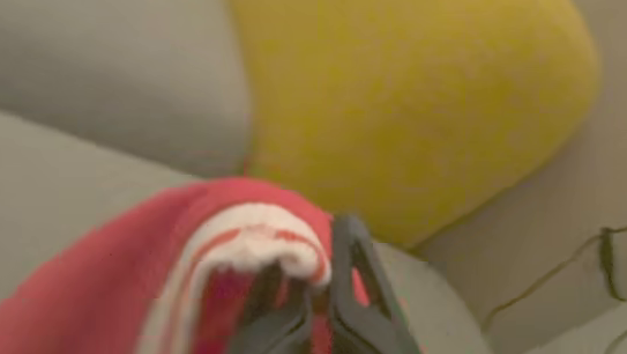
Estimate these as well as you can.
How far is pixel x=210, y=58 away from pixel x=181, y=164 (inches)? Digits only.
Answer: 5.2
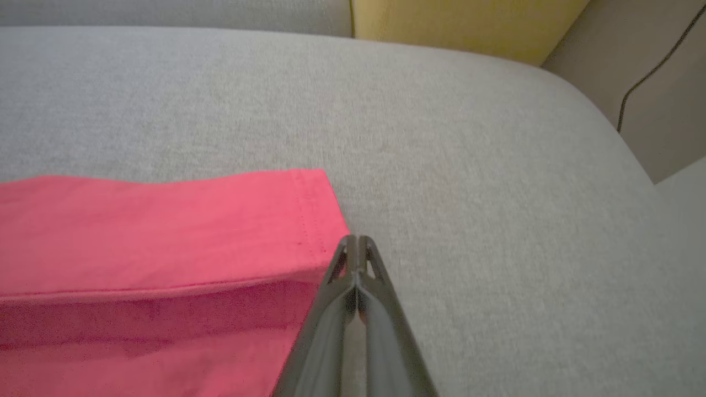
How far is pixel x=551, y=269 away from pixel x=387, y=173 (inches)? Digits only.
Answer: 4.9
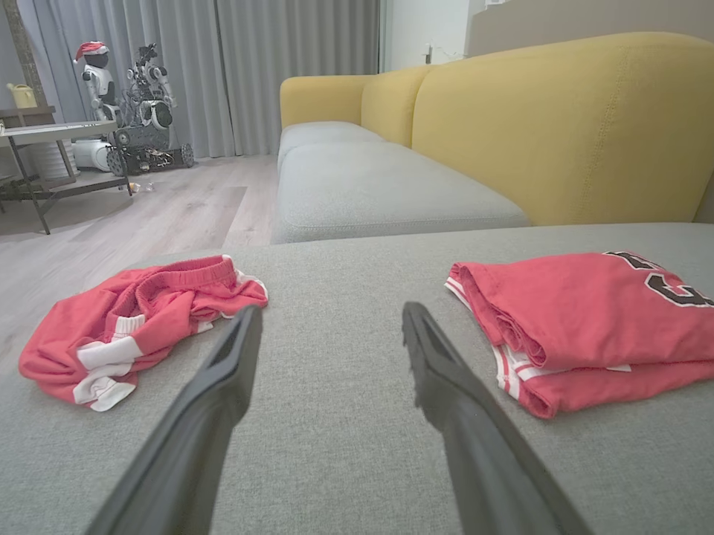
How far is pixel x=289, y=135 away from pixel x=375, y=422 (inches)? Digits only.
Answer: 87.6
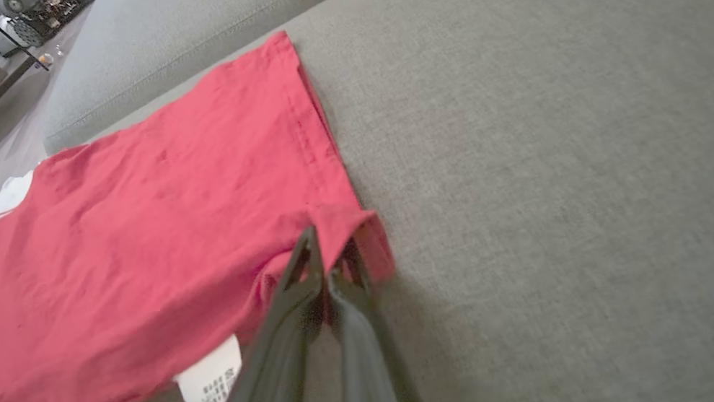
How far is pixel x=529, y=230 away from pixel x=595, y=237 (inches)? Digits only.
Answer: 0.9
